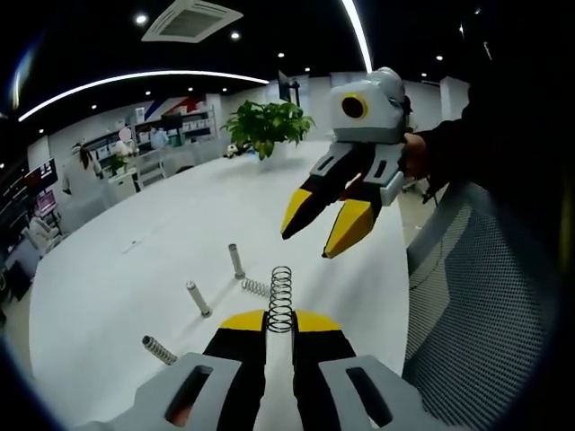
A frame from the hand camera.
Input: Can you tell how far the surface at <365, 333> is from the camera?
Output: Maybe 17.9 cm.
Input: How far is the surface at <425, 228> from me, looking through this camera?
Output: Looks like 27.0 cm.
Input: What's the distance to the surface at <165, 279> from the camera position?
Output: About 27.6 cm from the camera.
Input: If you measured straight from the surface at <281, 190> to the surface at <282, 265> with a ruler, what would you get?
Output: They're about 33.6 cm apart.
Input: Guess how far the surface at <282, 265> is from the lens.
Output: Close to 29.8 cm.
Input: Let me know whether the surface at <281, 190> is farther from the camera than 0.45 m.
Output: yes
